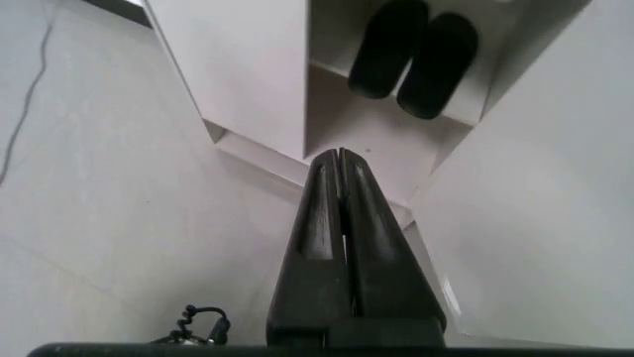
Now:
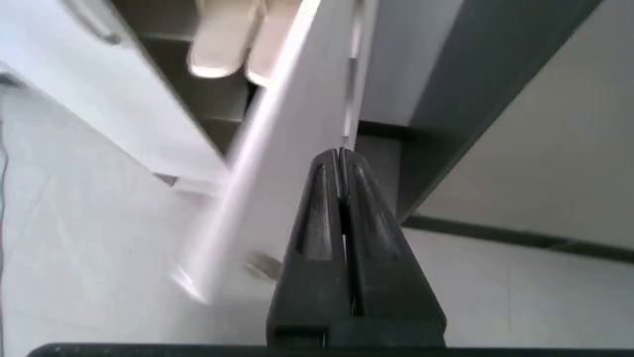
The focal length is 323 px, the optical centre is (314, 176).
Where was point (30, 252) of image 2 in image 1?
[37, 173]
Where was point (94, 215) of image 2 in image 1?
[119, 152]
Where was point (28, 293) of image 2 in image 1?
[20, 217]
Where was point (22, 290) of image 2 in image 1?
[14, 211]
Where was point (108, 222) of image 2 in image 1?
[132, 164]
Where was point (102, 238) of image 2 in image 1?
[120, 179]
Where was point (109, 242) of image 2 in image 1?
[127, 185]
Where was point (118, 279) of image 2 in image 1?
[125, 229]
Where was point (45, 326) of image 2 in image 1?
[26, 260]
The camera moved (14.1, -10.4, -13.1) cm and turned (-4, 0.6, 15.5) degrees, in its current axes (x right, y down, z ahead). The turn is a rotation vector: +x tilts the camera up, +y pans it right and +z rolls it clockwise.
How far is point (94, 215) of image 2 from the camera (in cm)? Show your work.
In image 1: (119, 152)
Lens distortion: small
Corrected for the turn = (119, 152) rotated by (4, -0.6, -15.5) degrees = (112, 183)
Disparity in y = 183 - 215 = -32 px
Pixels from centre = 183 - 176 = 7 px
Depth = (focal length * move down - pixels from centre * move ahead) / disparity = (323 * (-10.4) - 7 * (-13.1)) / (-32) = (-3359.2 - (-91.7)) / (-32) = -3267.5 / (-32) = 102.1 cm
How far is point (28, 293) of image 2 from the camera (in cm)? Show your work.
In image 1: (20, 217)
Lens distortion: small
Corrected for the turn = (20, 217) rotated by (4, -0.6, -15.5) degrees = (37, 272)
Disparity in y = 272 - 293 = -21 px
Pixels from centre = 272 - 176 = 96 px
Depth = (focal length * move down - pixels from centre * move ahead) / disparity = (323 * (-10.4) - 96 * (-13.1)) / (-21) = (-3359.2 - (-1257.6)) / (-21) = -2101.6 / (-21) = 100.1 cm
